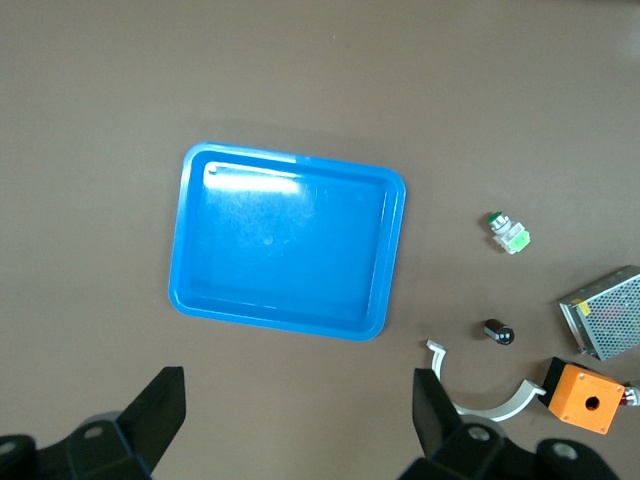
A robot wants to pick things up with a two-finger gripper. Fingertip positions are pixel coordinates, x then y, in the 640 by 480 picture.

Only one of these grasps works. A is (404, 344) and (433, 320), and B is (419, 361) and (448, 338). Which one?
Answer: B

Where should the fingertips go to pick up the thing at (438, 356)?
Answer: [[423, 353], [447, 346]]

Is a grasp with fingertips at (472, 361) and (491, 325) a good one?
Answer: No

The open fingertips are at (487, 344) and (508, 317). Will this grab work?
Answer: Yes

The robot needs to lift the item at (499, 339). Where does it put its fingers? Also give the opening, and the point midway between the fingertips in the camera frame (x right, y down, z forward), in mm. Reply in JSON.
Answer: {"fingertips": [[487, 343], [506, 317]], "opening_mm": 49, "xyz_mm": [267, 132, 593]}

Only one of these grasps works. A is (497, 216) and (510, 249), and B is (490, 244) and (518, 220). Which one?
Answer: B

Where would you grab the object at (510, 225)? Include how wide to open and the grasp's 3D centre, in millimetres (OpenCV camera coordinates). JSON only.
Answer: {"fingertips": [[487, 243], [518, 218]], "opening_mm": 59, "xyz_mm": [277, -20, 594]}

